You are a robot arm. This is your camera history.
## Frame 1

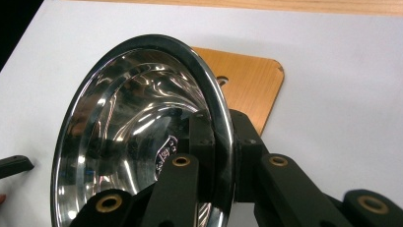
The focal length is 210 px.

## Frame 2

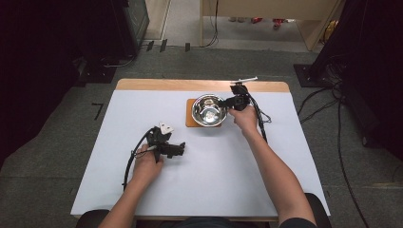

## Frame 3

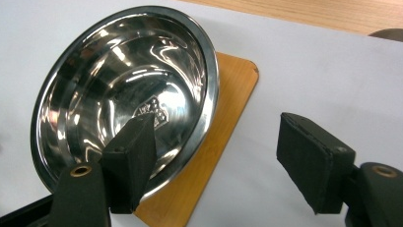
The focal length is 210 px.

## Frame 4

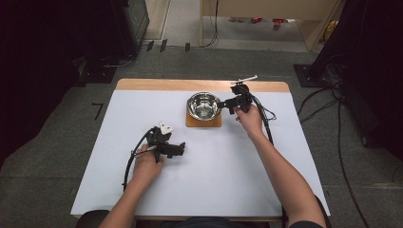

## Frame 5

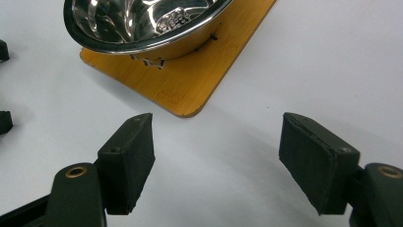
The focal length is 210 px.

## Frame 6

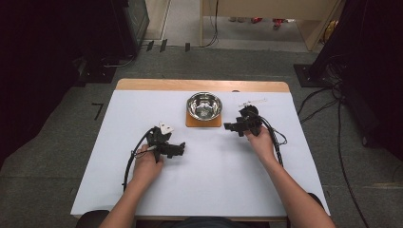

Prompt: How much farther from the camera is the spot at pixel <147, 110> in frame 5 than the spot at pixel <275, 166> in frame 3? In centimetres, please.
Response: 2.3cm.

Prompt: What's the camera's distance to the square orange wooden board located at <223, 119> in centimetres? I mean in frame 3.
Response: Around 15.5cm.

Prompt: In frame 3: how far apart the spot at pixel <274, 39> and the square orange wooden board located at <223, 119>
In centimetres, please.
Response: Around 7.6cm.

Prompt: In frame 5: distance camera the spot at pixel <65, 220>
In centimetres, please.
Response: Around 4.7cm.

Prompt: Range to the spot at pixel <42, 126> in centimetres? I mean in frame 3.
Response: Around 15.1cm.

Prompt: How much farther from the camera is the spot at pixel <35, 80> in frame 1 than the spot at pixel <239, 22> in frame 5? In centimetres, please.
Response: 14.6cm.

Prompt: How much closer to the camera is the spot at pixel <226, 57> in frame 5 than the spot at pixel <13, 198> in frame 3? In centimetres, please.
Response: 3.9cm.

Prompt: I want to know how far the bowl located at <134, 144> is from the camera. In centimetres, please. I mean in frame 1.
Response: Around 16.7cm.

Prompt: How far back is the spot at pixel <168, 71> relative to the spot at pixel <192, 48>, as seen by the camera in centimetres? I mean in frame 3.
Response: Around 2.7cm.

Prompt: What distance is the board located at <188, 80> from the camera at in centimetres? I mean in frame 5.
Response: Around 15.7cm.

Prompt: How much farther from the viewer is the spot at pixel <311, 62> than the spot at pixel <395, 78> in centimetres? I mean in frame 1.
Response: Around 2.3cm.

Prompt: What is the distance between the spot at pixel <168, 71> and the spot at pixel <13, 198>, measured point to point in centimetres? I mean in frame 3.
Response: Around 19.1cm.

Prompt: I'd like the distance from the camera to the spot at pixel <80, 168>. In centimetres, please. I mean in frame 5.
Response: Around 6.5cm.

